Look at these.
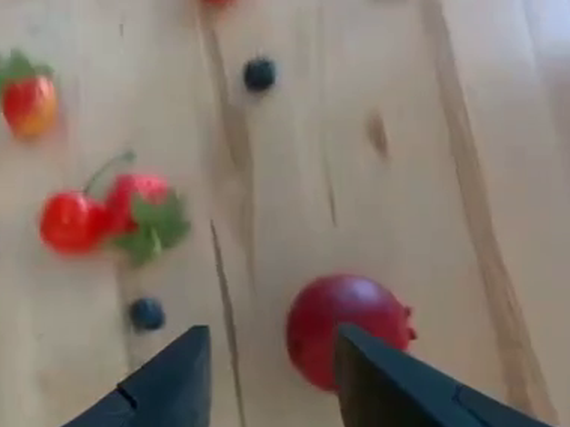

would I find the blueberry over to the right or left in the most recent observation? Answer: Left.
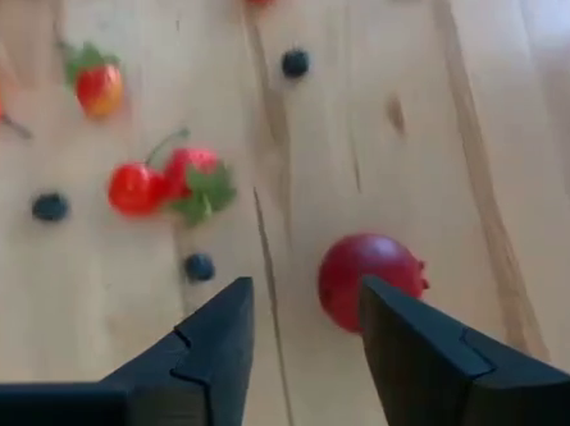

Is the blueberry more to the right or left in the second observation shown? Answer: Left.
